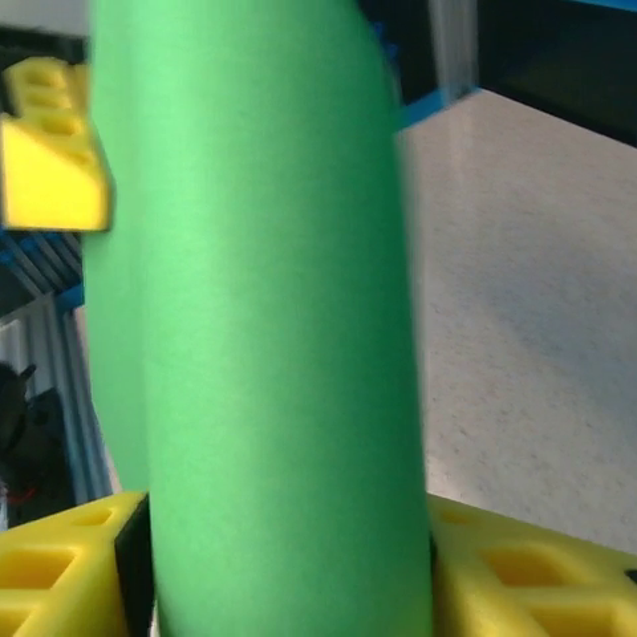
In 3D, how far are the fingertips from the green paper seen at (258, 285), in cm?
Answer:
approx. 5.1 cm
